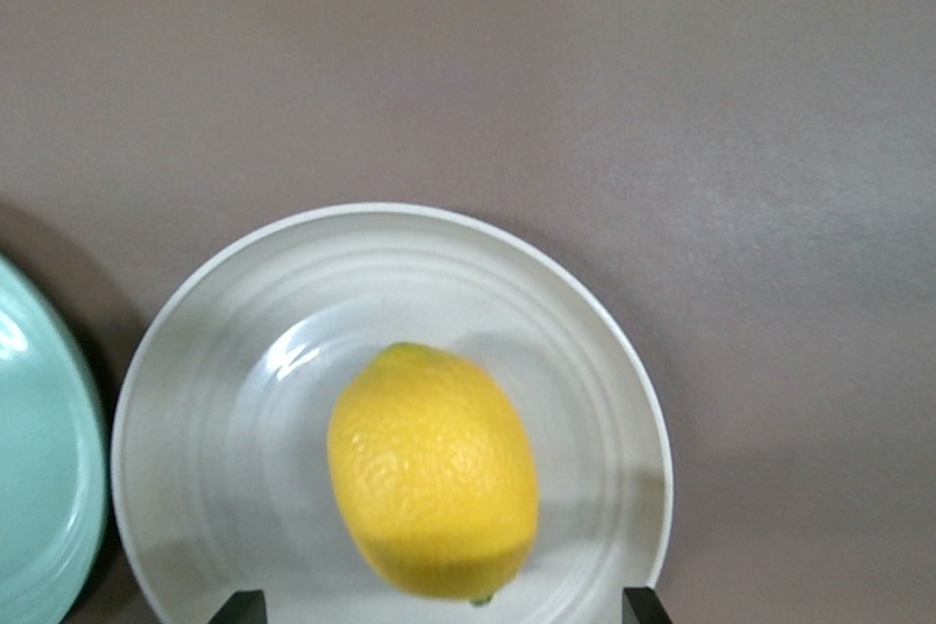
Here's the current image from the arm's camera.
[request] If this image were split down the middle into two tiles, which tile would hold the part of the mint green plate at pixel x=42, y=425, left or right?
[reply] Left
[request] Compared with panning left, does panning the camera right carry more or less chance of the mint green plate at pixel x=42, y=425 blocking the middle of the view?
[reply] Less
